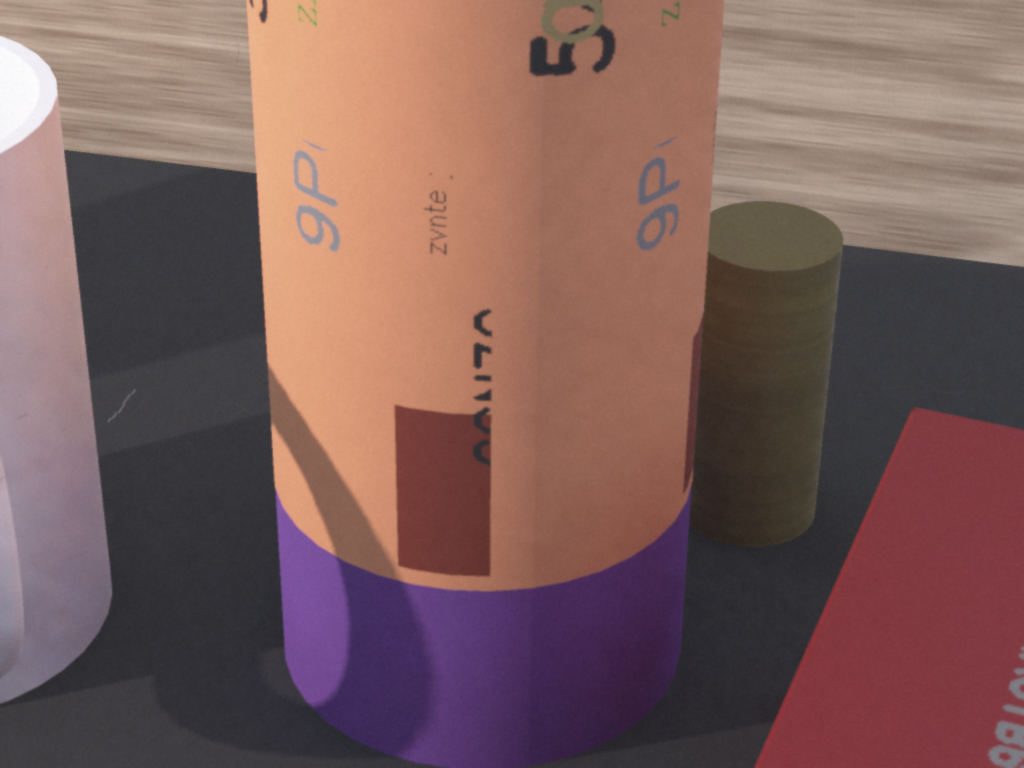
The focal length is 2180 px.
the cylinder located at (x=763, y=371) camera depth: 42.1 centimeters
pixel (x=36, y=511) depth beyond pixel (x=636, y=69): 6.5 centimeters
nearest pick (pixel (x=1011, y=461), pixel (x=841, y=448)): Pixel (x=1011, y=461)
